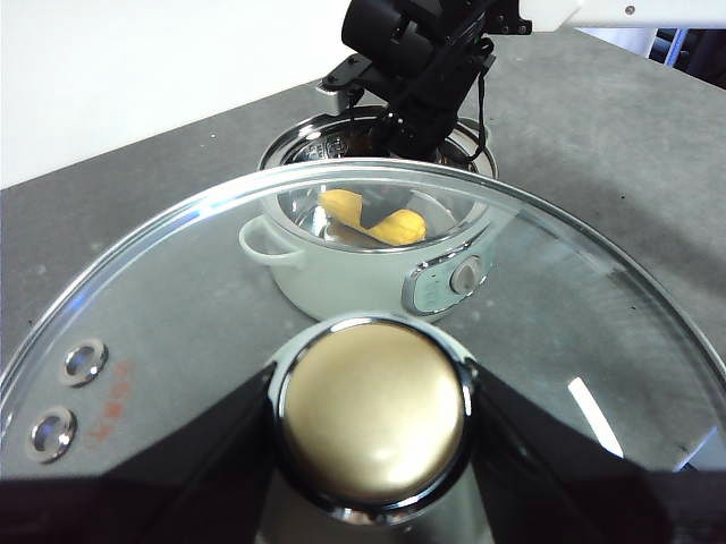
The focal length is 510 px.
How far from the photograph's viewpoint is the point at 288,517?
0.360 feet

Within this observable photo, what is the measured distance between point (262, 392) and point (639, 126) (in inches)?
33.10

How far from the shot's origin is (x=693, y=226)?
0.638 m

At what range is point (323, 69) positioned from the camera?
3.038 feet

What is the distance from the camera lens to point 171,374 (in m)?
0.185

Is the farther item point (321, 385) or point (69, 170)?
point (69, 170)

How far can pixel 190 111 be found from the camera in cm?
81.9

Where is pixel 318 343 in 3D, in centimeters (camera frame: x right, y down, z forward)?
(-1.1, 1.5, 11.0)

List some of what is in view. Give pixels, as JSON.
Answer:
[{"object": "glass lid", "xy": [171, 307]}, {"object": "corn", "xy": [399, 227]}, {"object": "pot", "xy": [342, 285]}]

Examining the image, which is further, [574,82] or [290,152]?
[574,82]

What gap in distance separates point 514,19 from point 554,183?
1.157 ft

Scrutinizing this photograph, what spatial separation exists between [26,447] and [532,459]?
6.16 inches

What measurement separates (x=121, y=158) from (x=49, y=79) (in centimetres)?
13.3

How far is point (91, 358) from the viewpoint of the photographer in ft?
0.586

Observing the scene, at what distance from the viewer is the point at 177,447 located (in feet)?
0.286

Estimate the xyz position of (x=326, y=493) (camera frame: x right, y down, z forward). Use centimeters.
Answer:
(-0.8, 4.1, 9.6)

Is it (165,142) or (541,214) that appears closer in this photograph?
(541,214)

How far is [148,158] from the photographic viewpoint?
2.495ft
